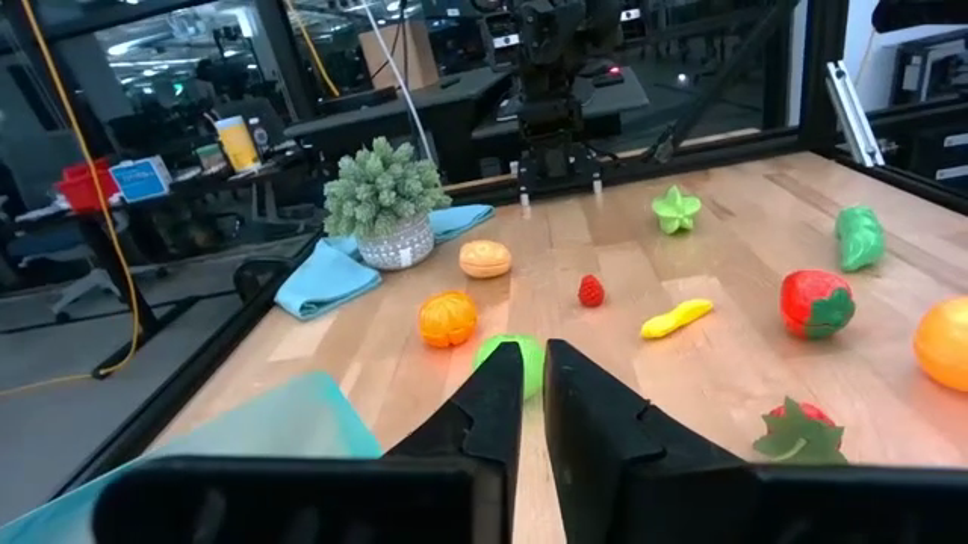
Pulled directly away from the camera, would the orange fruit at pixel 943,330 lead the way ahead of the green veggie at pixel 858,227?

no

If a depth image from this camera shows near things brighter, would the orange fruit at pixel 943,330 appear darker than the green veggie?

no

Reading the picture downward from its upper edge, which comes last, the green veggie or the orange fruit at pixel 943,330?

the orange fruit

